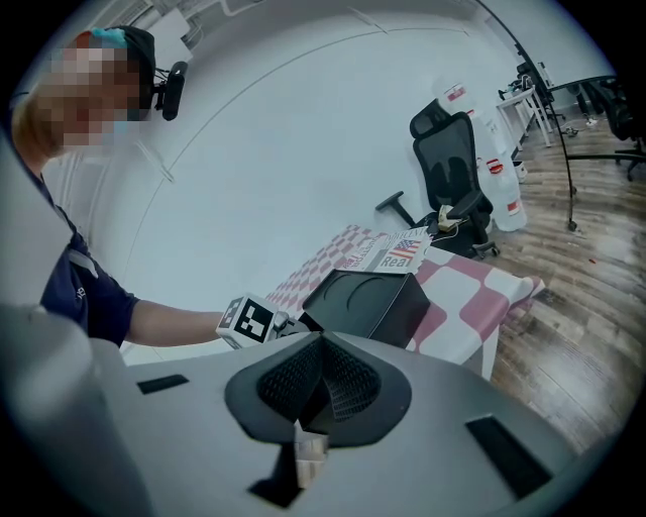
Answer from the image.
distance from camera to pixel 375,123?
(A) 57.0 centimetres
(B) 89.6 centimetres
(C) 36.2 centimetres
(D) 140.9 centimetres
B
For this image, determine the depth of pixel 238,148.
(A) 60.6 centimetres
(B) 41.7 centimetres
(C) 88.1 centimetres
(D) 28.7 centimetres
C
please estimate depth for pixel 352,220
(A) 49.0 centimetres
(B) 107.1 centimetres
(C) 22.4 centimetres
B
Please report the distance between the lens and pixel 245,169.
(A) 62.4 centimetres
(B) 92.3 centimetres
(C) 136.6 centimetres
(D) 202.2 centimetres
B
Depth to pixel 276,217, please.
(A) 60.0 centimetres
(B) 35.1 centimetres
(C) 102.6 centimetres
C
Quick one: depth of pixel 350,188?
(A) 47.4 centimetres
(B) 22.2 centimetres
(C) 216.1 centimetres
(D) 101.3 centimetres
D
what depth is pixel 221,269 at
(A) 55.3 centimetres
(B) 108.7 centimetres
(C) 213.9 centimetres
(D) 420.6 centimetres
B
